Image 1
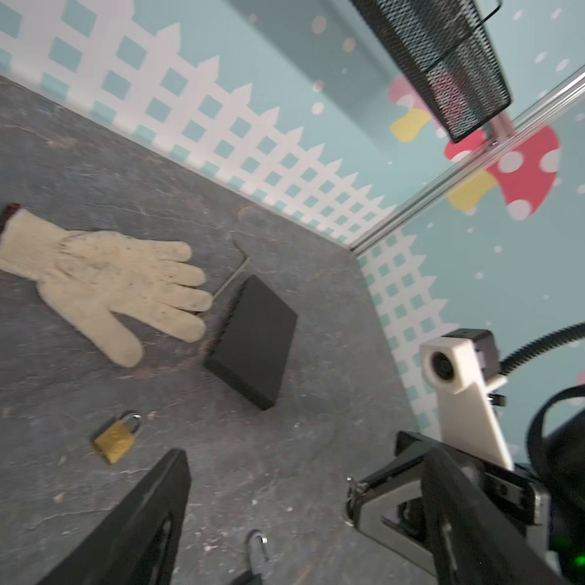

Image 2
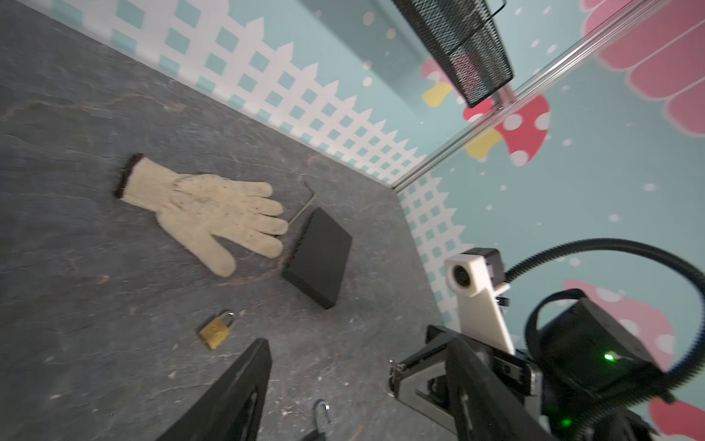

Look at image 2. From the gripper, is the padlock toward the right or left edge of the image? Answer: left
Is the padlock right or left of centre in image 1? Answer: left
